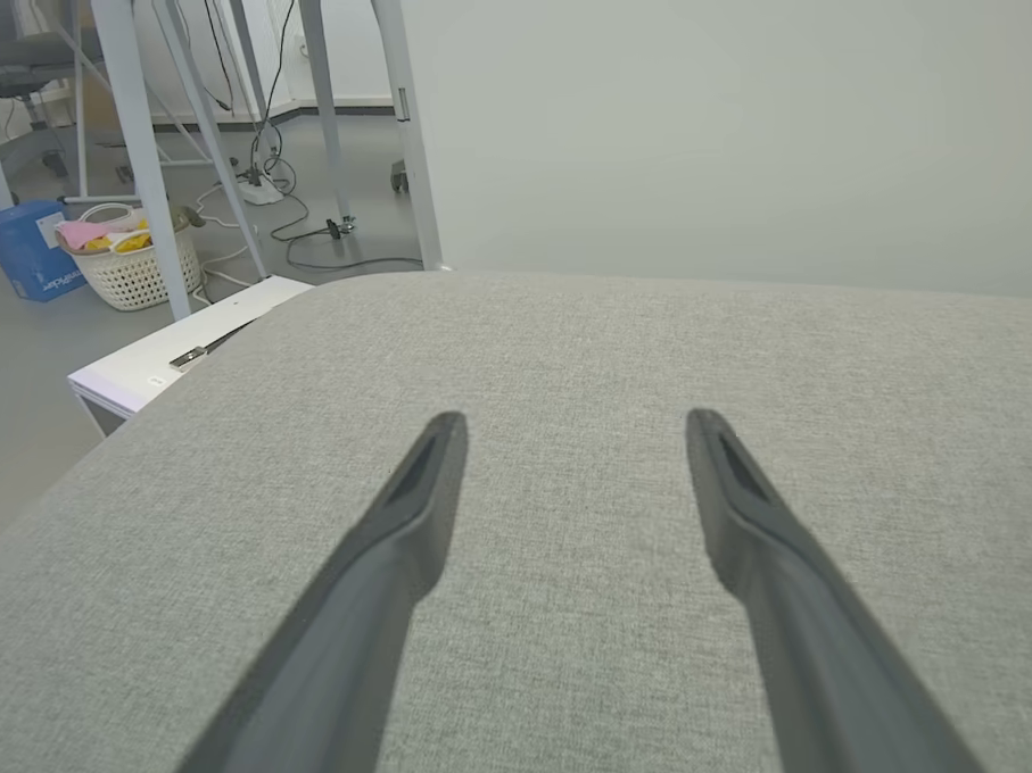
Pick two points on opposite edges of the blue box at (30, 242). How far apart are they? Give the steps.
Real size ≈ 22.5 cm
Opposite edges: (16, 206), (52, 298)
Size in the image = √((52 - 16)² + (298 - 206)²) = 99 px
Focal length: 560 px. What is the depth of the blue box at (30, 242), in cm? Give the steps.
Distance = focal length × real size / size in the image = 560 × 22.5 / 99 = 127.3 cm
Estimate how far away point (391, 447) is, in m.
0.278
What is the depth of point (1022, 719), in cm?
16.3
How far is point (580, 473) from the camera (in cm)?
25.3
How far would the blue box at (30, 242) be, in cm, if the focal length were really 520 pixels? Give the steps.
Distance = focal length × real size / size in the image = 520 × 22.5 / 99 = 118.2 cm
